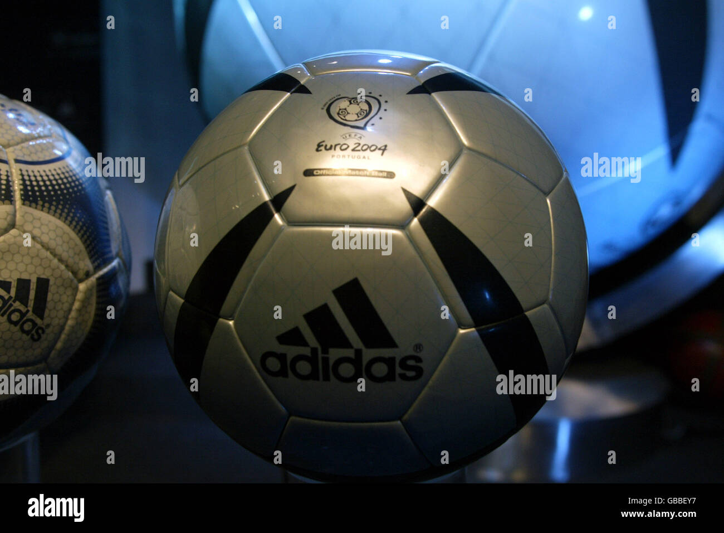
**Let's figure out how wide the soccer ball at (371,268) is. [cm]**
21.1 centimeters

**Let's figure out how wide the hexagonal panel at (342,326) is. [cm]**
9.5 centimeters

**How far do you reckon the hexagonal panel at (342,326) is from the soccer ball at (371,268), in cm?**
3.0 centimeters

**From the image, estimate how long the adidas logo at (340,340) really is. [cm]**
7.4 centimeters

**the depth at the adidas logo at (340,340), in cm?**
37.5 centimeters

